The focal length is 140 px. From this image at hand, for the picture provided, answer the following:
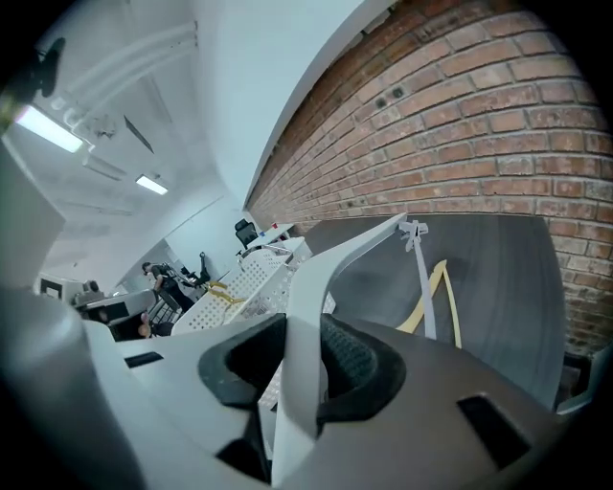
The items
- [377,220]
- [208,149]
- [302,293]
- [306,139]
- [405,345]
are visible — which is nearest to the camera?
[405,345]

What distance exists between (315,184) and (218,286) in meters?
0.83

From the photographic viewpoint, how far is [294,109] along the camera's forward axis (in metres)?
0.56

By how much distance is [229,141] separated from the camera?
132.2cm

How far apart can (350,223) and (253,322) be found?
788 millimetres

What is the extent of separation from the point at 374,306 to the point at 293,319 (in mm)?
288

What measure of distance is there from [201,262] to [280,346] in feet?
15.09

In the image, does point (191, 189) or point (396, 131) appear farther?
point (191, 189)

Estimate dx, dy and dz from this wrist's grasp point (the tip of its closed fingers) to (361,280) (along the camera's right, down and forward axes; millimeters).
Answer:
(181, 64, 298)

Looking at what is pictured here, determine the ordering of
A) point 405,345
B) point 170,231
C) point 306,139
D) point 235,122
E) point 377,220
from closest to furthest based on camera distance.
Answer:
1. point 405,345
2. point 377,220
3. point 306,139
4. point 235,122
5. point 170,231

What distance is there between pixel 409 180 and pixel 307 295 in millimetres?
592

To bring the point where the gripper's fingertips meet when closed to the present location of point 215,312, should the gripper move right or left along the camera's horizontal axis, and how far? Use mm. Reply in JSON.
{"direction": "left", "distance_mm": 248}

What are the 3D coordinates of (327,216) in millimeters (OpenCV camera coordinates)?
(182, -190, 1075)

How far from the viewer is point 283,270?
256mm

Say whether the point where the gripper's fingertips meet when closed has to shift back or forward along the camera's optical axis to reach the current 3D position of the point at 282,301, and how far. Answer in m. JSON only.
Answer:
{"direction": "forward", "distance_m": 0.145}

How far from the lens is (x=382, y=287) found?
1.122 feet

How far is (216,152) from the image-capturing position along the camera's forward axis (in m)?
2.16

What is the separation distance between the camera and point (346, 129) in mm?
518

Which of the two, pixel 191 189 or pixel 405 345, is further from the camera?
pixel 191 189

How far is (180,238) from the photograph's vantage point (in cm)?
338.9

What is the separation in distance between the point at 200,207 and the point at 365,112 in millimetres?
4480

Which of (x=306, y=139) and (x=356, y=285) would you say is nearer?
(x=356, y=285)

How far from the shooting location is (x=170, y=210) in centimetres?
316.8

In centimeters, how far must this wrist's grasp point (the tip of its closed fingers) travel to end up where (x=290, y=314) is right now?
0.6

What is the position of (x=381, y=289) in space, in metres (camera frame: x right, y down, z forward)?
(0.204, 0.124, 0.339)

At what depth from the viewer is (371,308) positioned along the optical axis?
312 mm

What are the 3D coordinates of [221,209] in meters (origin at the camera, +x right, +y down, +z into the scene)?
(-2.368, -0.955, 3.836)
